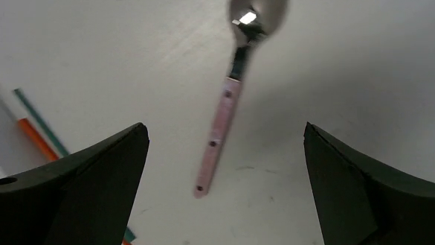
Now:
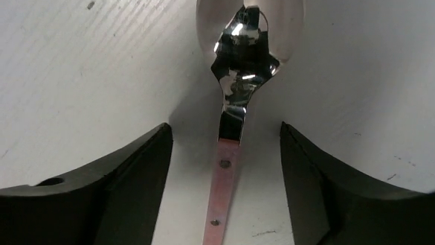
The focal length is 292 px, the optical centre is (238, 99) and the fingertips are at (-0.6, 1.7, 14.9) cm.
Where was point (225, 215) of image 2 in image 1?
[221, 139]
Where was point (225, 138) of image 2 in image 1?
[231, 76]
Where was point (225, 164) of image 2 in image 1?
[227, 94]
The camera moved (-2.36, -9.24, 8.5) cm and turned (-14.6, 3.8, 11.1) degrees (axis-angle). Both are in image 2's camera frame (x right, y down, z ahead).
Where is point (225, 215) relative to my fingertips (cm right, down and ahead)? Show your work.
In image 1: (221, 139)
Lens distortion: small
Corrected for the turn = (221, 139) rotated by (14.6, -3.8, -11.1) degrees = (202, 69)
Disparity in y = 69 - 215 = -146 px
Pixels from centre = 69 - 99 = -30 px
Depth = (focal length · move down - pixels from centre · move ahead) / disparity = (292 · (-9.24) - (-30) · 8.5) / (-146) = (-2698.08 - (-255)) / (-146) = -2443.08 / (-146) = 16.7 cm
Right of the camera = (x - centre x) · depth / focal length = (225 - 238) · 16.7 / 292 = -0.7 cm
Down from the camera = (y - centre y) · depth / focal length = (215 - 99) · 16.7 / 292 = 6.6 cm
Offset = (right, down, depth) - fingertips = (-0.7, 6.6, 16.7) - (-0.6, 1.7, 14.9) = (-0.1, 4.9, 1.8) cm
Would closing now pinch that exact spot? no
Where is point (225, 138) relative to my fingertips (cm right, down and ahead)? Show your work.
In image 1: (231, 76)
Lens distortion: small
Corrected for the turn = (231, 76) rotated by (14.6, -3.8, -11.1) degrees = (199, 2)
Disparity in y = 2 - 138 = -136 px
Pixels from centre = 2 - 99 = -97 px
Depth = (focal length · move down - pixels from centre · move ahead) / disparity = (292 · (-9.24) - (-97) · 8.5) / (-136) = (-2698.08 - (-824.5)) / (-136) = -1873.58 / (-136) = 13.8 cm
Right of the camera = (x - centre x) · depth / focal length = (225 - 238) · 13.8 / 292 = -0.6 cm
Down from the camera = (y - centre y) · depth / focal length = (138 - 99) · 13.8 / 292 = 1.8 cm
Offset = (right, down, depth) - fingertips = (-0.6, 1.8, 13.8) - (-0.6, 1.7, 14.9) = (0.0, 0.1, -1.1) cm
Would closing now pinch that exact spot? yes
